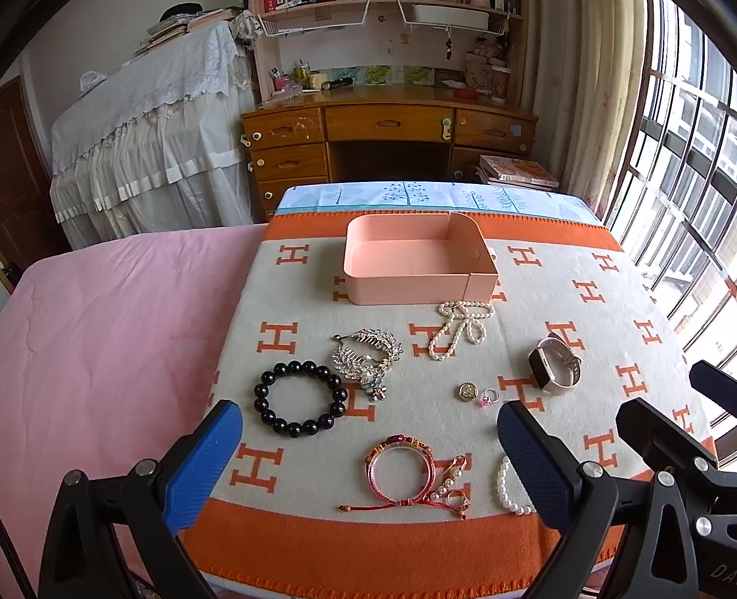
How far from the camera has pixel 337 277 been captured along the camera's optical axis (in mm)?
396

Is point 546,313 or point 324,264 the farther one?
point 324,264

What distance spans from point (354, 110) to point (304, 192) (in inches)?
25.66

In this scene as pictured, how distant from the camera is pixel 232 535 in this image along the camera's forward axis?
189 millimetres

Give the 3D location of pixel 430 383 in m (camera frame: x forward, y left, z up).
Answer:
(0.289, -0.061, -0.082)

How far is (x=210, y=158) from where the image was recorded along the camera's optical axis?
3.407 ft

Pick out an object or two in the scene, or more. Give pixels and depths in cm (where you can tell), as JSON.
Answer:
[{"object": "black bead bracelet", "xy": [299, 398]}, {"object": "pink tray", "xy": [418, 261], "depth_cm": 41.0}]

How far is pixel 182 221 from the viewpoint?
1250mm

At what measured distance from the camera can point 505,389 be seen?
0.277 metres

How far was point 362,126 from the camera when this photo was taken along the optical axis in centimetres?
103.7

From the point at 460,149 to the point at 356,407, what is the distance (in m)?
1.110

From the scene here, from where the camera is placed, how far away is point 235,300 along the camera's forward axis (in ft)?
1.815

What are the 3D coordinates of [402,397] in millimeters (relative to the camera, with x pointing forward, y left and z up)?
(281, -33, -94)

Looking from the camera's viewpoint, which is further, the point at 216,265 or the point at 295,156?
the point at 295,156

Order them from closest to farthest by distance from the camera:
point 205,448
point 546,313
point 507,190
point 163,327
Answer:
point 205,448
point 546,313
point 163,327
point 507,190

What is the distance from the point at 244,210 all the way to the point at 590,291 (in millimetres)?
1412

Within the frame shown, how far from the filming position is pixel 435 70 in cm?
121.7

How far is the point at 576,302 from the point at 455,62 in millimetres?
1468
